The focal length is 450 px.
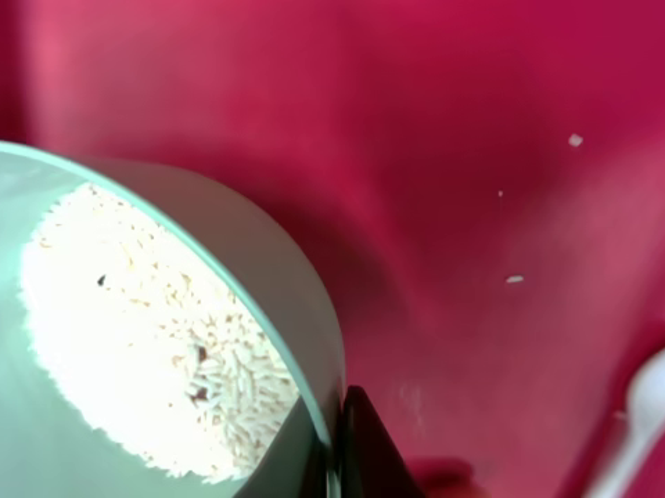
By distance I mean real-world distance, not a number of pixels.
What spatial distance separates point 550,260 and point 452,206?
51mm

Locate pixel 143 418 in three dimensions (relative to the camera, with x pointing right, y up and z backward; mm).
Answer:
(-55, -50, -131)

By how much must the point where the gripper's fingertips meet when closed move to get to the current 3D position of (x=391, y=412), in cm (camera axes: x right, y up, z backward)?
(2.5, -3.4, -9.1)

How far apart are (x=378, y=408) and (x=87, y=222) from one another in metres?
0.13

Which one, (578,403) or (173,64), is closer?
(173,64)

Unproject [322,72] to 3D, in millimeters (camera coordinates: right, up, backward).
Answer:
(-3, 55, -140)

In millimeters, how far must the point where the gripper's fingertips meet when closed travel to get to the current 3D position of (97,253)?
74

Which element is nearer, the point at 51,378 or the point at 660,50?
the point at 51,378

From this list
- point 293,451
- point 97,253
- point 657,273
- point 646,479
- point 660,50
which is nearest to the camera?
point 293,451

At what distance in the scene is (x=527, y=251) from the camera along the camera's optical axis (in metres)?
0.17

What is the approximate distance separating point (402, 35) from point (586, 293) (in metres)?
0.13

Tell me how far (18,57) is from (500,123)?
0.15 m

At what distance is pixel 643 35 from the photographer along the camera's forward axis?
15.7 centimetres

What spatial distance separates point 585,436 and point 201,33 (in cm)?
23.8

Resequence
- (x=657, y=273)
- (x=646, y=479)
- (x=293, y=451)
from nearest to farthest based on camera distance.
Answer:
(x=293, y=451) → (x=657, y=273) → (x=646, y=479)

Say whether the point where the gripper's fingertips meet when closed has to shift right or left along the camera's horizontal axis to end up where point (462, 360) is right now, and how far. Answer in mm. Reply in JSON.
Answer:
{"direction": "right", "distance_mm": 54}

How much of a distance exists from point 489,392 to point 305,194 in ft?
0.39

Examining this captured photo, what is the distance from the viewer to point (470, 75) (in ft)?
0.49

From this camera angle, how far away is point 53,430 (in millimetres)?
126

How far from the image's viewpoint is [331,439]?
7.4cm

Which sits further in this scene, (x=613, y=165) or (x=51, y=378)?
(x=613, y=165)

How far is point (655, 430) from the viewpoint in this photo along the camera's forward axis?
21.6 cm

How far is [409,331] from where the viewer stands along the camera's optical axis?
0.18 metres

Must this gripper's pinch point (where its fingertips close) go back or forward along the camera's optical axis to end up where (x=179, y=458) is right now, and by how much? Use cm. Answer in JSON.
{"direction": "forward", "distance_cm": 3.7}

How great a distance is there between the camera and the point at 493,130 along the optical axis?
0.513ft

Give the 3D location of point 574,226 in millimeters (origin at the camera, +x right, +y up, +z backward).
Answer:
(95, 9, -176)

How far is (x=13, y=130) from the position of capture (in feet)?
0.42
